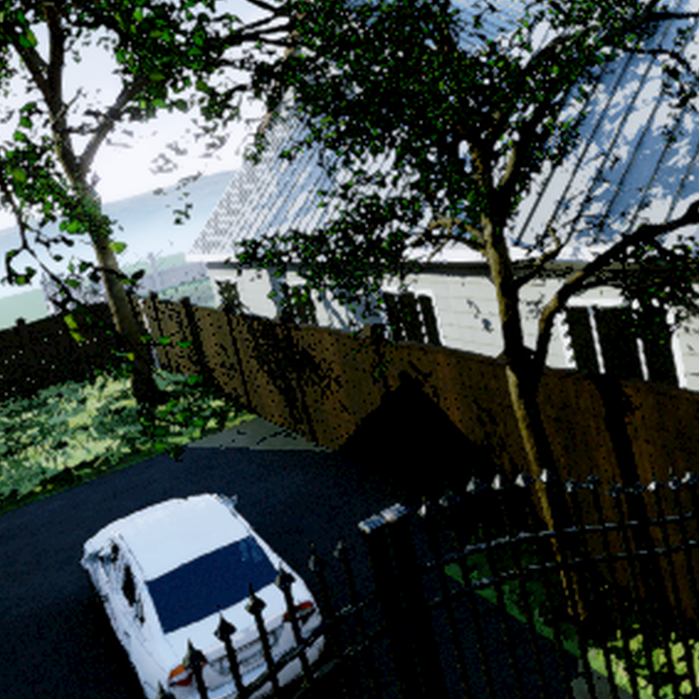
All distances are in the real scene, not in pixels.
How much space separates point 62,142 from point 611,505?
15528 mm

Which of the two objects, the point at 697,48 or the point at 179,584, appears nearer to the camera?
the point at 697,48

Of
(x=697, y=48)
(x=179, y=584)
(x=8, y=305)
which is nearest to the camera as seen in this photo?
(x=697, y=48)

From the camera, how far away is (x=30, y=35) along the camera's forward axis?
20.8ft

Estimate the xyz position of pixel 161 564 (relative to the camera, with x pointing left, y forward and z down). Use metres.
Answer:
(1.90, 8.53, 2.11)

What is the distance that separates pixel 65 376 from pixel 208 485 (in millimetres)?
13407

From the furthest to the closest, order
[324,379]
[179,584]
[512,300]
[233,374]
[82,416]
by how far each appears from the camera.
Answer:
[82,416] > [233,374] > [324,379] > [179,584] > [512,300]

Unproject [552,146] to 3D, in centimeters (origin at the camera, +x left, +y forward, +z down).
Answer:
(-291, 1090, -294)

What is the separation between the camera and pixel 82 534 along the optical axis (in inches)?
535

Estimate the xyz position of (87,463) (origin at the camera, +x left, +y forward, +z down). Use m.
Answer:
(5.48, 17.37, 2.24)

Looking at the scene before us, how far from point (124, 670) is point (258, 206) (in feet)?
44.7

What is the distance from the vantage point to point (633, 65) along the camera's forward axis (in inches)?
405

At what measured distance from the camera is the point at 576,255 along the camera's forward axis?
943 centimetres

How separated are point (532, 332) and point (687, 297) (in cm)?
350

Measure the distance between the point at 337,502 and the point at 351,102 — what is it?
741 cm

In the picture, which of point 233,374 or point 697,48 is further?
point 233,374

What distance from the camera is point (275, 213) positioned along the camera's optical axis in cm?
1919

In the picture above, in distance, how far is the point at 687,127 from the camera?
28.9 ft

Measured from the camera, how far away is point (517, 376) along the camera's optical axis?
7719 millimetres

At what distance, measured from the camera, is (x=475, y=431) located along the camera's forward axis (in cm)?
1013

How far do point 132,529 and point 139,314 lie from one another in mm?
17376

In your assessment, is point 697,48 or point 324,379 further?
point 324,379

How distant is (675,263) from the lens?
7.77 m
